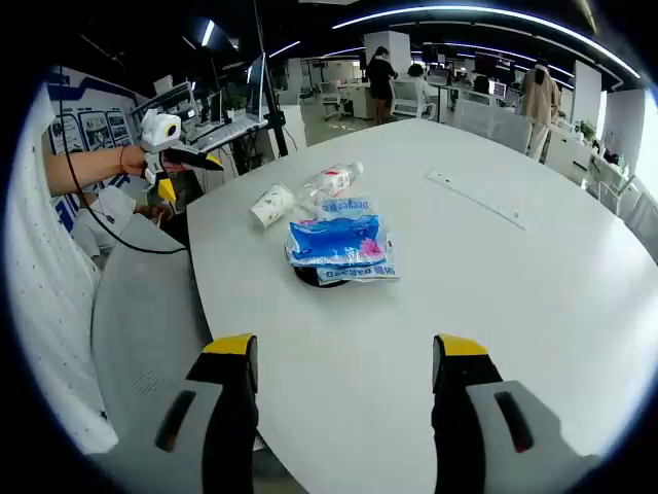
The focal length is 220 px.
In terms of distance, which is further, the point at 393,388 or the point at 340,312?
the point at 340,312

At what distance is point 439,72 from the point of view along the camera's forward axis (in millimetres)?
2442

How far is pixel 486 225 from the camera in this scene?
0.366m

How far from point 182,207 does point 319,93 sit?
13.075ft

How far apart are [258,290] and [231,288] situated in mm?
53

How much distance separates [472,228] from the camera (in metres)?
0.363

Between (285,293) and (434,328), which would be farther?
(285,293)

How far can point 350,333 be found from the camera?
255 mm

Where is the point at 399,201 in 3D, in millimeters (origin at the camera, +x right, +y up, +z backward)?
(125, 83, -448)

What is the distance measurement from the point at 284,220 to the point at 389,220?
0.213m

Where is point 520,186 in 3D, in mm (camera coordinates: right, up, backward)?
(533, 158, -464)

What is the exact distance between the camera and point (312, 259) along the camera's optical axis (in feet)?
0.944

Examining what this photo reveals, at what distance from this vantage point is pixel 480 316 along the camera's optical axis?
0.240m

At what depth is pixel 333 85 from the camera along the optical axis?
3.765 m

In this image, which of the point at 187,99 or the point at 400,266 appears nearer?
the point at 400,266

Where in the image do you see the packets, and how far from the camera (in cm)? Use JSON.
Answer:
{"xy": [338, 241], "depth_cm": 30.7}

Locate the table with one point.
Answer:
(534, 309)

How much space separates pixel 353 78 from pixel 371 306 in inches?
224.29

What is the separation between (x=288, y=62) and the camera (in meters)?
3.825
